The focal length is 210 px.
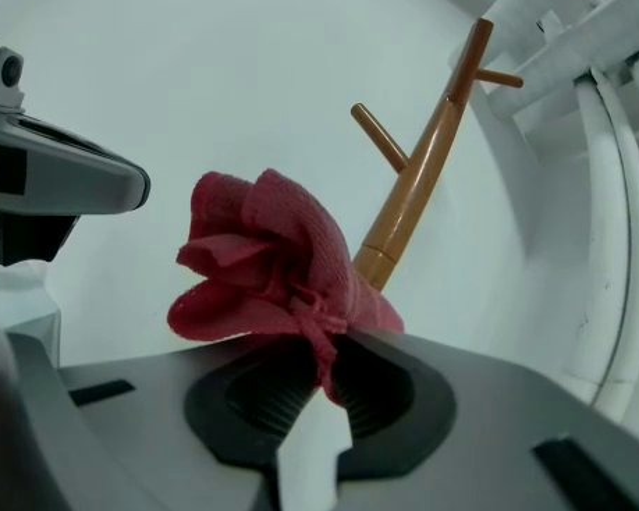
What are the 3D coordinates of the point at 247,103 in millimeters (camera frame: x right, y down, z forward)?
(-146, -290, 330)

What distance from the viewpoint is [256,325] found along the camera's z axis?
0.320 feet

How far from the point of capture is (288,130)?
0.353 meters

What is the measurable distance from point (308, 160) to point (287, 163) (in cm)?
4.0

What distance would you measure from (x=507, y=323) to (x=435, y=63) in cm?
81.9

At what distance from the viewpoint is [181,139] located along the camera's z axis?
1.016 ft

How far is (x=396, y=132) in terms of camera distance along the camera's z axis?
0.398 m

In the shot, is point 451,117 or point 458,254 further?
point 458,254

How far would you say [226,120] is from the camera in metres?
0.325

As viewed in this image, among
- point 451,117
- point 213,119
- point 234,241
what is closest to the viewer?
point 234,241

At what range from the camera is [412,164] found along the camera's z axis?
150 millimetres

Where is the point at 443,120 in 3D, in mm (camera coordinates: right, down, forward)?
(115, -120, 149)

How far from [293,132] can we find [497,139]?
63.6cm

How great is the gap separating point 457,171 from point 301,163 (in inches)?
15.28

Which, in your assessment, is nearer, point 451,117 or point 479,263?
point 451,117

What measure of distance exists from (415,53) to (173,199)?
730 mm

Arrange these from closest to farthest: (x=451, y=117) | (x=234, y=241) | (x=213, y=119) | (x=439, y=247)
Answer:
1. (x=234, y=241)
2. (x=451, y=117)
3. (x=213, y=119)
4. (x=439, y=247)

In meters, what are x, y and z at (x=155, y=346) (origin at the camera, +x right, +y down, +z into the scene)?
(-0.290, 0.172, 0.317)

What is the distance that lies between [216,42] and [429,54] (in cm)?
60.7

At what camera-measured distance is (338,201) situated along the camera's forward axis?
381 millimetres

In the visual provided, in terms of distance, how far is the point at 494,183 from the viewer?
0.465m

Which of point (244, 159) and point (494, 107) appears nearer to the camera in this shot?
point (244, 159)

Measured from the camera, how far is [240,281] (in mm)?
99
